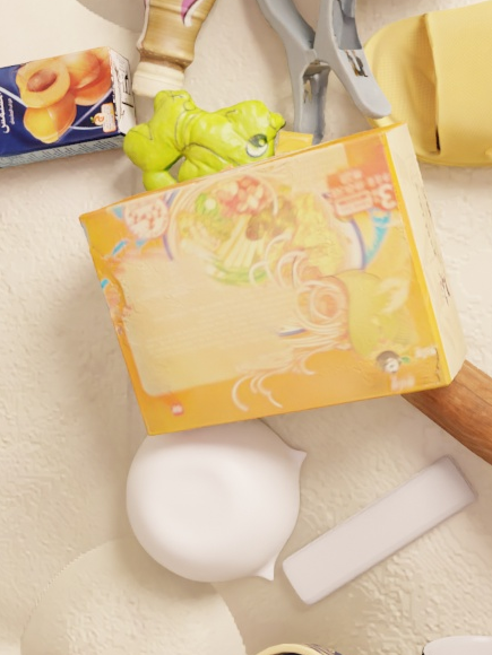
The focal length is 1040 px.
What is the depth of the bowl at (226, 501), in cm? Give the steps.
Edges: (125, 501), (299, 501)
Real size ~ 11.0 cm
Size in the image = 299 - 125 = 174 px
Distance from the camera = focal length * real size / size in the image = 1040 * 11.0 / 174 = 65.7 cm
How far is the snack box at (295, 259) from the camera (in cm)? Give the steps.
Edges: (116, 335), (439, 247)
Real size ~ 20.0 cm
Size in the image = sqrt((439 - 116)**2 + (335 - 247)**2) = 335 px
Distance from the camera = focal length * real size / size in the image = 1040 * 20.0 / 335 = 62.1 cm
